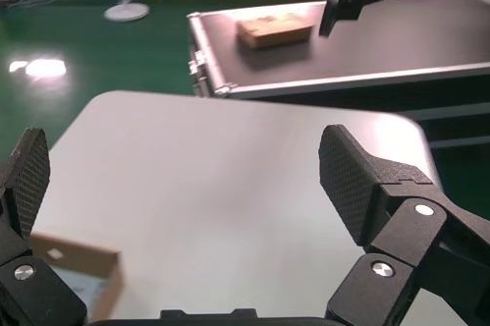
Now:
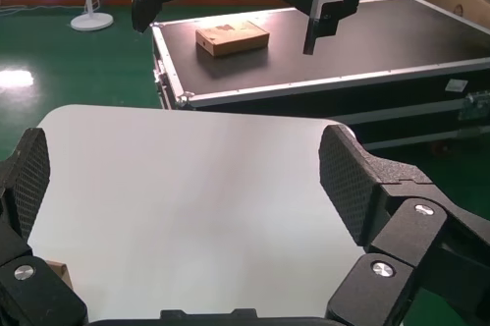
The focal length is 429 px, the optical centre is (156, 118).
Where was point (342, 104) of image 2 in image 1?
[389, 101]
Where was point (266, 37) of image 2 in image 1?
[309, 30]
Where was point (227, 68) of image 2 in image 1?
[268, 60]
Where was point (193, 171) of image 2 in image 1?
[242, 163]
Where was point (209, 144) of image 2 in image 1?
[258, 136]
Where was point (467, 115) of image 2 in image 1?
out of view
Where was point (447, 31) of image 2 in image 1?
out of view
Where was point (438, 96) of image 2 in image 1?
out of view
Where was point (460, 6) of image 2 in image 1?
out of view
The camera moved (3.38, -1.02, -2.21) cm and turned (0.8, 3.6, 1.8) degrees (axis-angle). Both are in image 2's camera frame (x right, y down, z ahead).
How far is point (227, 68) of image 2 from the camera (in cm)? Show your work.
Same point in image 1: (268, 60)
Lens distortion: small
Corrected for the turn = (268, 60) rotated by (-0.8, -3.6, -1.8) degrees = (238, 64)
Parallax in x = 238 - 227 = 11 px
Pixels from centre = 238 - 156 = 82 px
Depth = (focal length · move right - pixels from centre · move ahead) / parallax = (429 · 3.38 - 82 · (-2.21)) / 11 = (1450.02 - (-181.22)) / 11 = 1631.24 / 11 = 148.3 cm
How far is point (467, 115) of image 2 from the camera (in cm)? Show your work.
Same point in image 1: out of view, so can't triangulate
Estimated depth ≈ 152.4 cm
